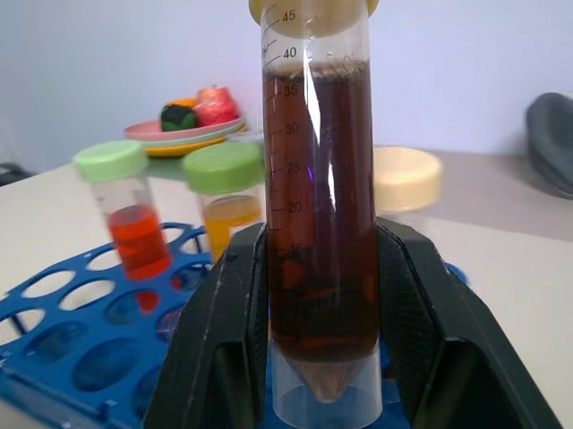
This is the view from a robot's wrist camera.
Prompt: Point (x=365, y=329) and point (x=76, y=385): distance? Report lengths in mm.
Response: around 119mm

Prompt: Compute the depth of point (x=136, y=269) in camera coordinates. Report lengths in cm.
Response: around 19.6cm

